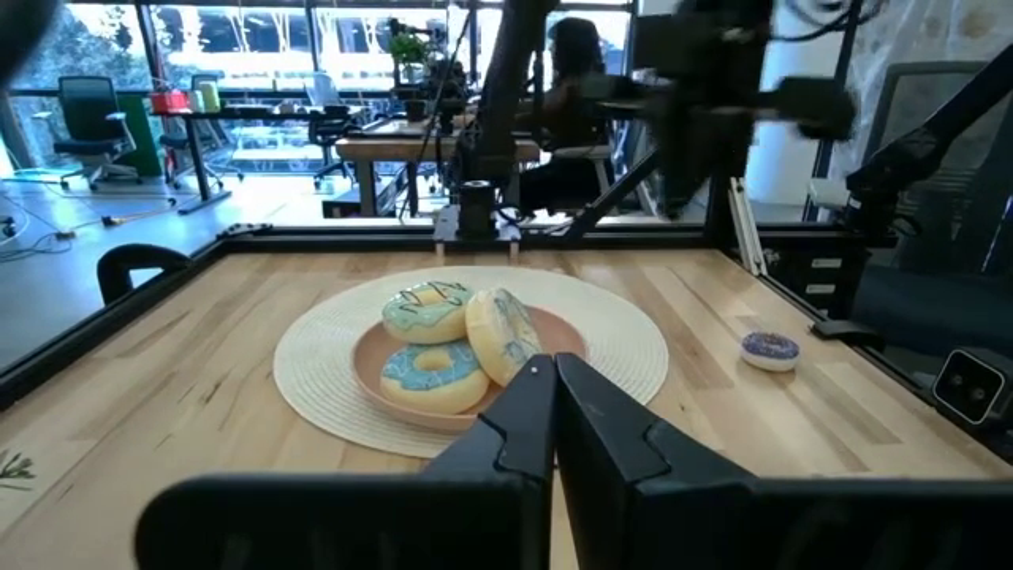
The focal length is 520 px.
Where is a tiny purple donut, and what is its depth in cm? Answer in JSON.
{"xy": [768, 345], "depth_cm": 46.1}
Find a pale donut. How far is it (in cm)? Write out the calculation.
Position in the image: (434, 380)
Edges: (381, 385), (485, 374)
Size in pixels = √((485 − 381)² + (385 − 374)²) = 105 px
Actual size ≈ 7.6 cm
Distance = focal length × actual size / size in pixels = 520 × 7.6 / 105 = 37.6 cm
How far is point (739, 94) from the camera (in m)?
0.331
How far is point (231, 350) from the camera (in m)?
0.475
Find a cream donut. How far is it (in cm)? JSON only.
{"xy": [423, 311], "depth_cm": 40.5}
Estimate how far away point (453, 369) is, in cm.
37.9
